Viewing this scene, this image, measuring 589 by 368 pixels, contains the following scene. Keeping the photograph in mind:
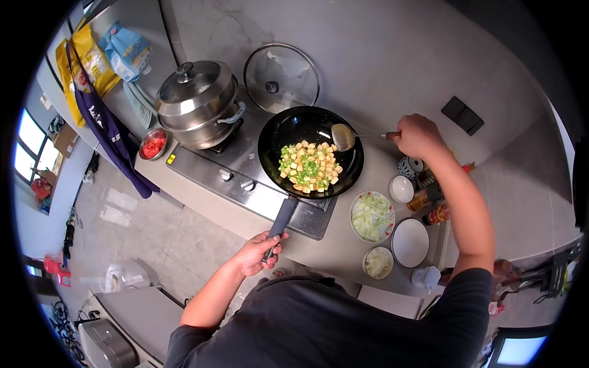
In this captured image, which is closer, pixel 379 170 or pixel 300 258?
pixel 300 258

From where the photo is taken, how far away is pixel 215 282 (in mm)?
344

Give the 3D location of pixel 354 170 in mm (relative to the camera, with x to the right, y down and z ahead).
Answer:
(161, -47, 566)

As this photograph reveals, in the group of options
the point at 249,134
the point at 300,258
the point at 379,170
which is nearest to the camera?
the point at 300,258

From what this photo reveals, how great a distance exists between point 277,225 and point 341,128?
1.226 feet

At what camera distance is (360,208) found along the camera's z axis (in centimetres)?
66.9

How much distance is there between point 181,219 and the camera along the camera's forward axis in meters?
1.343

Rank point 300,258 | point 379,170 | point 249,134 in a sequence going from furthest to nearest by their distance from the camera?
1. point 249,134
2. point 379,170
3. point 300,258

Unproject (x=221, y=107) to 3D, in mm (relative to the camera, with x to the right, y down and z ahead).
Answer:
(-248, -241, 511)

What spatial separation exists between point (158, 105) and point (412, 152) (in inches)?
26.41

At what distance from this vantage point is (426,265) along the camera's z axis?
622 mm

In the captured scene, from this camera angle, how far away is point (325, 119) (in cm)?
65.0

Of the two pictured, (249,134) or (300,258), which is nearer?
(300,258)

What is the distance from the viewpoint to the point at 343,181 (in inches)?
24.13

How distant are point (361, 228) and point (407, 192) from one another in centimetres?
25.4

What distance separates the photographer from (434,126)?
0.896 ft

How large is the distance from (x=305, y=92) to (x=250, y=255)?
0.627m

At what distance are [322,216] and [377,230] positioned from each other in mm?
218

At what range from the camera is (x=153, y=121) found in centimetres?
68.2

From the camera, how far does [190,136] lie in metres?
0.541

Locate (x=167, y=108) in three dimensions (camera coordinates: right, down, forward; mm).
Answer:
(-415, -236, 432)

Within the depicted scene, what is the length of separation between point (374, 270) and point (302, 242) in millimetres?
268
